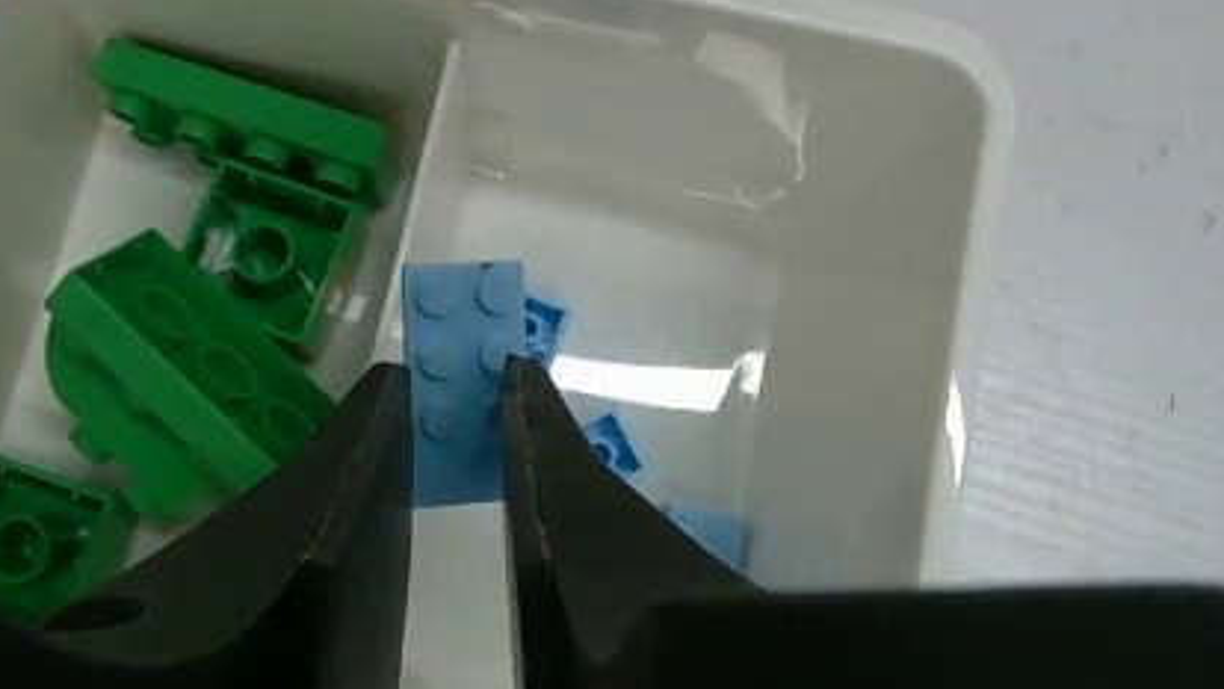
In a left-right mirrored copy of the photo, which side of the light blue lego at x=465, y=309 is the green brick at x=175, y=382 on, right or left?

right

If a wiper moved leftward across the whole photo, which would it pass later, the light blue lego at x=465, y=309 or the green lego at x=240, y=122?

the green lego

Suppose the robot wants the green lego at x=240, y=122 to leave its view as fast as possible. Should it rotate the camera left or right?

right

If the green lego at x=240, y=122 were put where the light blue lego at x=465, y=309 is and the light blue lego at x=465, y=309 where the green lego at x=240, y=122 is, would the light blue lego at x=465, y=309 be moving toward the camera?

no

